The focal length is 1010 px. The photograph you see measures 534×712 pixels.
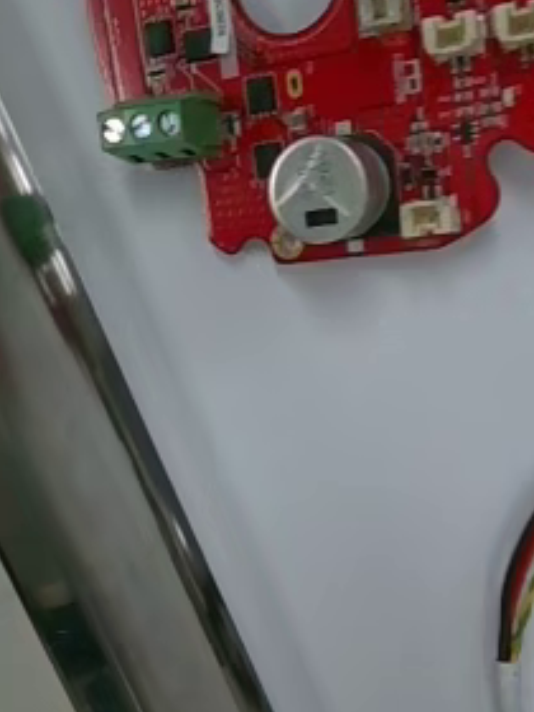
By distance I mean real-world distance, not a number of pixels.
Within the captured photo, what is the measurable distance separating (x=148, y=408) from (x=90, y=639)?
4.5 cm

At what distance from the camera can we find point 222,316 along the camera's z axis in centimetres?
18.5

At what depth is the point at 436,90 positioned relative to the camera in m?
0.162

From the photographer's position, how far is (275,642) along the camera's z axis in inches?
7.60

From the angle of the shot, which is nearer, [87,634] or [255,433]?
[87,634]

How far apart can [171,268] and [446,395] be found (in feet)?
0.179

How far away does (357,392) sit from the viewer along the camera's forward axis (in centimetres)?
18.2

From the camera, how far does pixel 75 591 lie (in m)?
0.167

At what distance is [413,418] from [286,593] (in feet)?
0.140

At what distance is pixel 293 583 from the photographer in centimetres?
19.1

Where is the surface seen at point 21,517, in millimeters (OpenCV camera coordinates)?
(-41, 27, 167)

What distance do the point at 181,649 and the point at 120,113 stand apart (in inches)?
3.70

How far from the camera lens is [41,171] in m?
0.188

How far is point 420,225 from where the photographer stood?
0.538ft

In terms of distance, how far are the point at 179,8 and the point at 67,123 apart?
2.9cm

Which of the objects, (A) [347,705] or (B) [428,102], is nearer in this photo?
(B) [428,102]

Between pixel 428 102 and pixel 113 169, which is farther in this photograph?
pixel 113 169

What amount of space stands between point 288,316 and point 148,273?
27mm

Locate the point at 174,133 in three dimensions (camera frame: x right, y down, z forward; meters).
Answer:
(-0.015, -0.035, 0.167)

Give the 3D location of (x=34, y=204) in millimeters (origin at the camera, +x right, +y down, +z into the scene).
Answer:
(-42, -27, 187)

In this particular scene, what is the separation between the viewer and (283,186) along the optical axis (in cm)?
15.7
